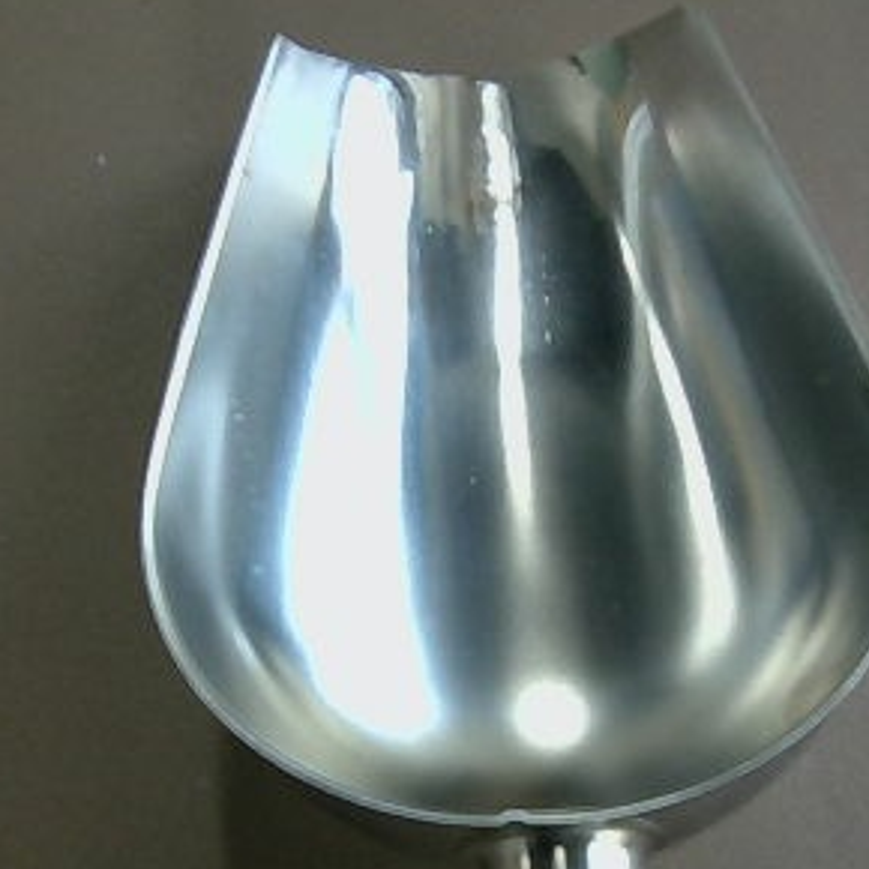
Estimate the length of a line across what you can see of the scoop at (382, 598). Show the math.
True size ≈ 8.5 cm
Edges: (145, 525), (810, 730)
Size in pixels = √((810 - 145)² + (730 - 525)²) = 696 px
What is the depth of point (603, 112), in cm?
22.3
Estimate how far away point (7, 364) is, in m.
0.227
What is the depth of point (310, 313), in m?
0.202
